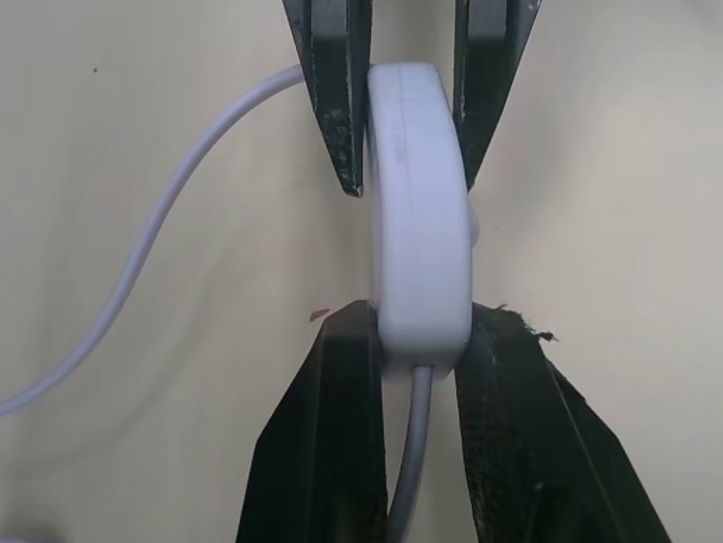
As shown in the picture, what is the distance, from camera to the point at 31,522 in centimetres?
16.4

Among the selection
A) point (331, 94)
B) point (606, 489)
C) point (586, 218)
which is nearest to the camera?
point (606, 489)

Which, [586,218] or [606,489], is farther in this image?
[586,218]

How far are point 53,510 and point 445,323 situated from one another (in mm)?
152

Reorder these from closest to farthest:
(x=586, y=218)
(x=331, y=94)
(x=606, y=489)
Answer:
(x=606, y=489) → (x=331, y=94) → (x=586, y=218)

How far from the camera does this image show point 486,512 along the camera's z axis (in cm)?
7.5

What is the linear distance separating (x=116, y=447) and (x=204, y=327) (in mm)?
44

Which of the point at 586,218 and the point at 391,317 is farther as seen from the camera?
the point at 586,218

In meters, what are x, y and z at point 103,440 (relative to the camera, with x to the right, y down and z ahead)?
(-0.079, 0.052, 0.169)

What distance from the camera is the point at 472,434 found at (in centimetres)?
8.1

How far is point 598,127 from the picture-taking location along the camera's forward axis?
17.5 cm

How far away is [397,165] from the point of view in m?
0.08

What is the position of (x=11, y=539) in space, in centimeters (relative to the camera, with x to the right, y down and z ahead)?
(-9.5, 7.3, 14.9)

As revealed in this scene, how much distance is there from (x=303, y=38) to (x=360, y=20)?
1.2 cm

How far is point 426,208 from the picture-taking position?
79 millimetres

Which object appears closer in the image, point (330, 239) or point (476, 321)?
point (476, 321)

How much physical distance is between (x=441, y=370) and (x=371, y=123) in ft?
0.13

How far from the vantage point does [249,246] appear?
0.19 m

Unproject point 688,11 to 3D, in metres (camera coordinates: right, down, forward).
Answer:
(0.113, -0.090, 0.185)

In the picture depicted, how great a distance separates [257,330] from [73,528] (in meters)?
0.08

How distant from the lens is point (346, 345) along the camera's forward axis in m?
0.08

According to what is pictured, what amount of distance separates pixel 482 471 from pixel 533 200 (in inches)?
4.39

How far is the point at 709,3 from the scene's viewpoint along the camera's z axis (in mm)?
184
